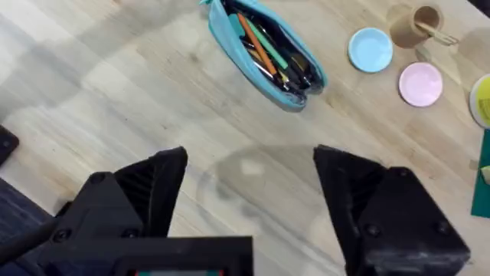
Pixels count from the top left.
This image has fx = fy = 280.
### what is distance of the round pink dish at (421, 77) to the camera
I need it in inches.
Its depth is about 19.9 in.

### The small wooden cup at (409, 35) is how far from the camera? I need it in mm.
Somewhere near 471 mm.

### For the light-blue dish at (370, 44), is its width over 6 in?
no

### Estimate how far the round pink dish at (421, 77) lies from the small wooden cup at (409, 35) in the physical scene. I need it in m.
Just about 0.084 m.

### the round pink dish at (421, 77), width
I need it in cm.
About 7.8 cm across.

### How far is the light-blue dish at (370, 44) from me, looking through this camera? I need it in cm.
It's about 50.0 cm away.

